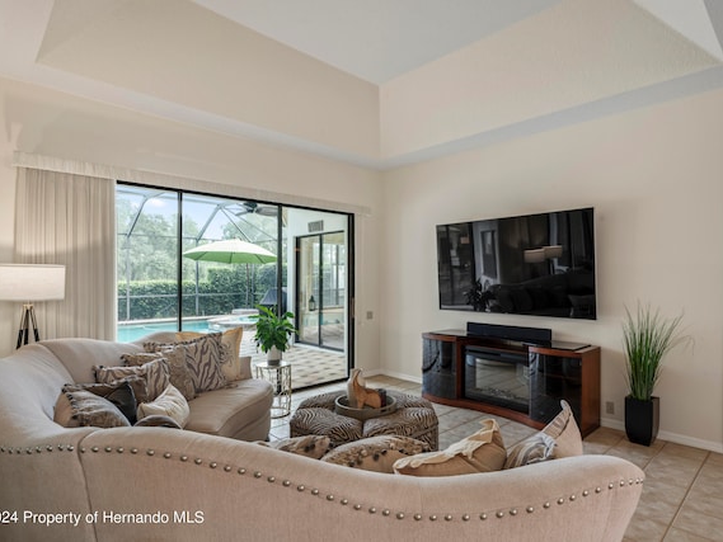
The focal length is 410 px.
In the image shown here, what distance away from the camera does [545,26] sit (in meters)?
3.41

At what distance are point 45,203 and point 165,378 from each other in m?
1.81

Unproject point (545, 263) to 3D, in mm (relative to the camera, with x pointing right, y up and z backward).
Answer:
(1815, 76, -3980)

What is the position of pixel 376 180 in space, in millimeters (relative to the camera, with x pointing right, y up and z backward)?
(225, 1285, -5867)

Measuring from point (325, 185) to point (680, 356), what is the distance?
161 inches

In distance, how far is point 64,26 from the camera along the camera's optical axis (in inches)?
112

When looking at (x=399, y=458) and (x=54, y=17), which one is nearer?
(x=399, y=458)

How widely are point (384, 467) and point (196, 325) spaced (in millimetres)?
3548

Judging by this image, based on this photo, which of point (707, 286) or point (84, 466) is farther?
point (707, 286)

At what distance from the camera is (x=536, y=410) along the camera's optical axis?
371 cm

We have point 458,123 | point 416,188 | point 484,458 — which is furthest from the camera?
point 416,188

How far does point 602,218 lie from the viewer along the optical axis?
3.79m

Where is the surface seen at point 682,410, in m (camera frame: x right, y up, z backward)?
(2.70, -1.17, -3.35)

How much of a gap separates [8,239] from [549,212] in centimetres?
463

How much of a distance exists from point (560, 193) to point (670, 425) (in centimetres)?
230

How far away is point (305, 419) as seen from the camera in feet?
8.84

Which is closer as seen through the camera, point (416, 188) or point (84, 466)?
point (84, 466)

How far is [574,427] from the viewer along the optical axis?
4.37 feet

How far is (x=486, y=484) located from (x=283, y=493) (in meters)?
0.48

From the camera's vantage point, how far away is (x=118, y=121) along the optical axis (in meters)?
3.72

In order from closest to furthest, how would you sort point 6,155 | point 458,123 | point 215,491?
point 215,491 < point 6,155 < point 458,123

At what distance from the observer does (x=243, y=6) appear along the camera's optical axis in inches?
131

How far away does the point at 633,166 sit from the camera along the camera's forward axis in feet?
11.8
